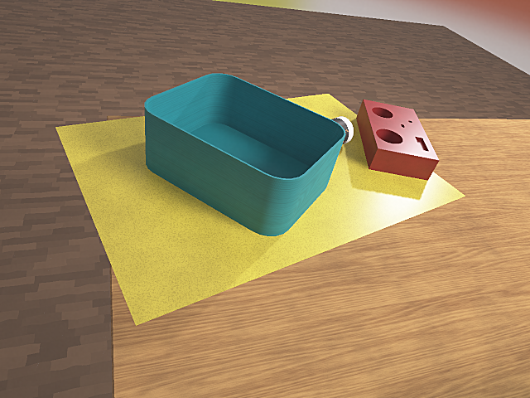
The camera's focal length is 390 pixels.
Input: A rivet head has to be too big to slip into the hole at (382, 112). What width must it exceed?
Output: 4.7 cm
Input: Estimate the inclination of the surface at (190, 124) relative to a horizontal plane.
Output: 90 deg
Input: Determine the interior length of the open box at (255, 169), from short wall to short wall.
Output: 26.8 cm
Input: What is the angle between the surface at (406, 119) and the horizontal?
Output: 1 deg
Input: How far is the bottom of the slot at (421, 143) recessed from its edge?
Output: 0.7 cm
